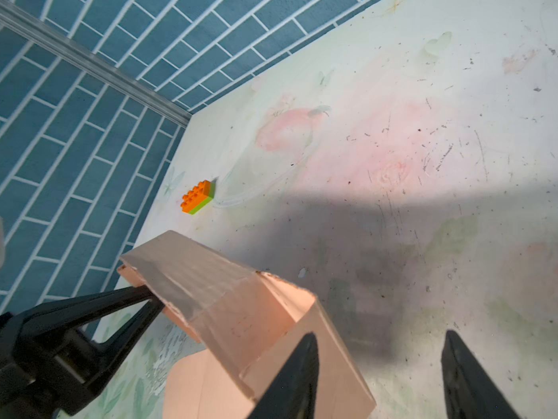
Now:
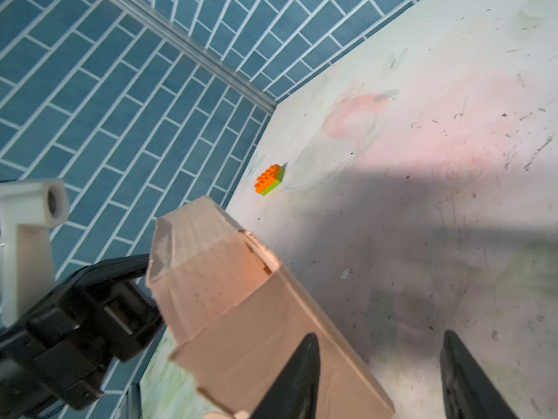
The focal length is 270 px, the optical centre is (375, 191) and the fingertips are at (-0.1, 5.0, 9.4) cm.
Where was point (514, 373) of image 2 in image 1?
[442, 309]
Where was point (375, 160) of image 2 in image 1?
[316, 169]
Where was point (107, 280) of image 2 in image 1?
[60, 326]
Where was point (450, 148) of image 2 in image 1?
[382, 157]
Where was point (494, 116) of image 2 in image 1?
[412, 130]
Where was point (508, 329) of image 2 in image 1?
[436, 282]
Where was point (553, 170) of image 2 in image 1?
[454, 169]
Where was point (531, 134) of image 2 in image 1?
[439, 144]
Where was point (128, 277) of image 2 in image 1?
[84, 321]
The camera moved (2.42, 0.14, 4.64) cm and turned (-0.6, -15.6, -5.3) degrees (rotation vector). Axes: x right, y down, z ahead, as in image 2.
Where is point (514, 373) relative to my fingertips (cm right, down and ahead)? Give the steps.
Same point in image 1: (442, 309)
Lens distortion: small
With the camera's turn undone = (442, 309) rotated by (0.6, 15.6, 5.3) degrees = (514, 328)
Disparity in y = 328 - 373 = -45 px
Pixels from centre = 328 - 191 = 137 px
Depth = (focal length × move down - pixels from centre × move ahead) / disparity = (270 × 0.14 - 137 × 4.64) / (-45) = (37.8 - 635.68) / (-45) = -597.88 / (-45) = 13.3 cm
Right of the camera ≈ 6.8 cm
Down from the camera ≈ 8.4 cm
Offset = (right, down, depth) - fingertips = (6.8, 8.4, 13.3) - (-0.1, 5.0, 9.4) = (6.9, 3.4, 3.9) cm
Would the fingertips close on that exact spot? no
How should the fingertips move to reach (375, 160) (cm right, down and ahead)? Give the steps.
Same point in image 1: (316, 169)
Lens distortion: small
With the camera's turn undone = (316, 169) rotated by (0.6, 15.6, 5.3) degrees = (393, 165)
Disparity in x = 393 - 375 = 18 px
Pixels from centre = 393 - 375 = 18 px
Depth = (focal length × move right - pixels from centre × move ahead) / disparity = (270 × 2.42 - 18 × 4.64) / 18 = (653.4 - 83.52) / 18 = 569.88 / 18 = 31.7 cm
Right of the camera = (x - centre x) × depth / focal length = (375 - 375) × 31.7 / 270 = 0.0 cm
Down from the camera = (y - centre y) × depth / focal length = (160 - 191) × 31.7 / 270 = -3.6 cm
Offset = (right, down, depth) - fingertips = (0.0, -3.6, 31.7) - (-0.1, 5.0, 9.4) = (0.1, -8.6, 22.3) cm
Would the fingertips close on that exact spot? no
